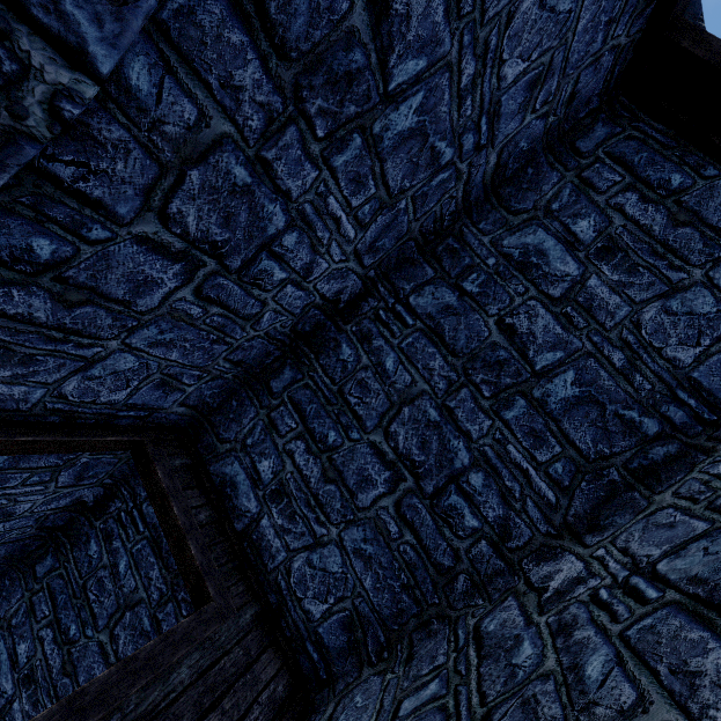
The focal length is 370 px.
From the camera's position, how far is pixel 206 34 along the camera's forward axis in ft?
4.97

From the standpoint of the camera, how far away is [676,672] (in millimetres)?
1397

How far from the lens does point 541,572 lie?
9.16 ft

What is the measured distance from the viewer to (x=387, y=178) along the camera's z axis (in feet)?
9.32

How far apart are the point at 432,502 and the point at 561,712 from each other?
1865 mm

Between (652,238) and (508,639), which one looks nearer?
(508,639)

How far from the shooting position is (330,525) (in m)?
3.62

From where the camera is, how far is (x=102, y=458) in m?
3.79

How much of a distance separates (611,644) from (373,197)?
3060 mm

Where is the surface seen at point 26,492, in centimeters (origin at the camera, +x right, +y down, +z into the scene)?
(-315, 124, 348)

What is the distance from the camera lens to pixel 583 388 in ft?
10.7

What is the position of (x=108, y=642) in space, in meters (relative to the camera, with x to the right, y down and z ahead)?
(-2.75, 3.07, 4.03)

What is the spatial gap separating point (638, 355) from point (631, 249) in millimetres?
999

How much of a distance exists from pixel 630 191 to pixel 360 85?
2.91 meters

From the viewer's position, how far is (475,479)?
3.35 meters

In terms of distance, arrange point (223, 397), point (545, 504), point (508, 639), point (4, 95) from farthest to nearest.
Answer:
point (223, 397) → point (545, 504) → point (508, 639) → point (4, 95)

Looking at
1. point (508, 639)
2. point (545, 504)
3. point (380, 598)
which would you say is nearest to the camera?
point (508, 639)

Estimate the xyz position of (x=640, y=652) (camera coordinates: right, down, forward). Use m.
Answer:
(1.20, 1.25, 1.58)

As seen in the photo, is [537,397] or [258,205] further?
[537,397]

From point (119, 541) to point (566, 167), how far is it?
6298 mm

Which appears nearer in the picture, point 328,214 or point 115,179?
point 115,179

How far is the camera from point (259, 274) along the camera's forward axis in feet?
9.49

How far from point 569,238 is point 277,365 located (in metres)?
3.23
